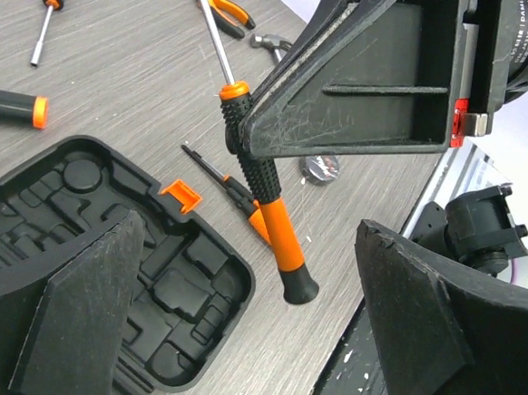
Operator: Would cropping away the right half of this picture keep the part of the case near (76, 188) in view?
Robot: yes
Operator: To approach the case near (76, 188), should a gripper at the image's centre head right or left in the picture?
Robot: left
